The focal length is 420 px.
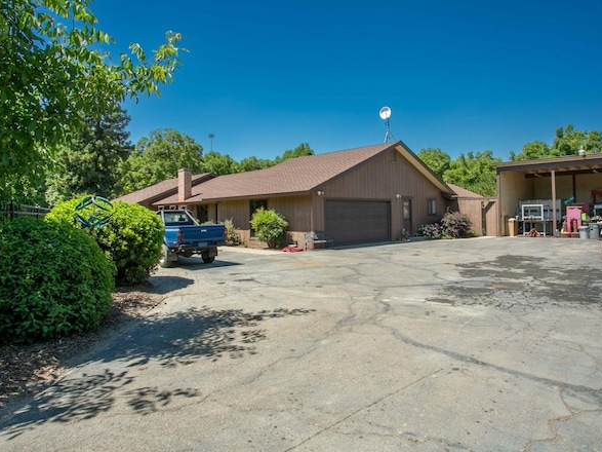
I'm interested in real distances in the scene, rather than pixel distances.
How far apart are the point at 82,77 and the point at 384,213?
1906 centimetres

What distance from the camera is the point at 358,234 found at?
21396mm

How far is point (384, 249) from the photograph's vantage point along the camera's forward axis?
18.2 meters

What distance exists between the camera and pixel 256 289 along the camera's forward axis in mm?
9029

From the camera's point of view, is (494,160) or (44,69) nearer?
(44,69)

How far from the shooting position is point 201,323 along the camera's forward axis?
246 inches

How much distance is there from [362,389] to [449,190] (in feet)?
83.6

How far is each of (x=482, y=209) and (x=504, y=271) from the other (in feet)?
54.6

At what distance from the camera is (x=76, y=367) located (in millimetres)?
4591

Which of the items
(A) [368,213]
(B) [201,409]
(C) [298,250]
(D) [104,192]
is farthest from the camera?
(D) [104,192]

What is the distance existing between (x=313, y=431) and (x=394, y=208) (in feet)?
69.3

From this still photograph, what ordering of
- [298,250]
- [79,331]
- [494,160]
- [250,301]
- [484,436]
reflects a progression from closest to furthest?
[484,436]
[79,331]
[250,301]
[298,250]
[494,160]

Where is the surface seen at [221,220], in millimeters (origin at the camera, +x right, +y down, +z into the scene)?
(-4428, -312, 23504)

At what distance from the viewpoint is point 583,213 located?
22.8 meters

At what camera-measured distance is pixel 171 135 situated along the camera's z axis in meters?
49.6

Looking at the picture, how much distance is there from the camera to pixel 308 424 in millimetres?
3107

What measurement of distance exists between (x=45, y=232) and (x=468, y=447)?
552cm

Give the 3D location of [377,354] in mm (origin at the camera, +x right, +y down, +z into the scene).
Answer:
(839, 1402, 4581)

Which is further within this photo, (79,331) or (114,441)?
(79,331)

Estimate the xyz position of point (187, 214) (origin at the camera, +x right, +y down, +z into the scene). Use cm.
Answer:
(-421, -44, 1572)

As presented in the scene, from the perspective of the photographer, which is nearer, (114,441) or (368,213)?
(114,441)

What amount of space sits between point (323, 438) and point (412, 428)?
0.65 m

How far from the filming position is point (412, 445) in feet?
9.16
